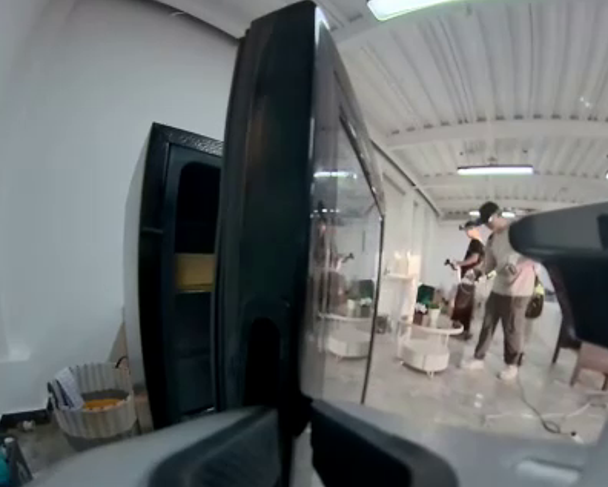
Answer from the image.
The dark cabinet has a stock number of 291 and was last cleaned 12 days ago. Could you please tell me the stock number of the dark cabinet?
It is 291.

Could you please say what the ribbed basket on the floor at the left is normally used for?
Holding rubbish or loose items.

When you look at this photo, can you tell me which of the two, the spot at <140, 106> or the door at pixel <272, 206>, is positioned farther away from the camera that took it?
The spot at <140, 106>

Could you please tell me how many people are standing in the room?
There are two people standing in the room.

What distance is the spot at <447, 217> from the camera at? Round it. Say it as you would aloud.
Four hundred sixty centimetres

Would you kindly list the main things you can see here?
A dark cabinet with an open door, a ribbed basket, a white cart, people, ceiling lights and gripper jaws.

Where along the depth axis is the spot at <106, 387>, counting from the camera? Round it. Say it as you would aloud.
Seventy centimetres

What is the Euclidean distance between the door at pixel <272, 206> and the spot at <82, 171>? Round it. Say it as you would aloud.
One hundred fifty-two centimetres

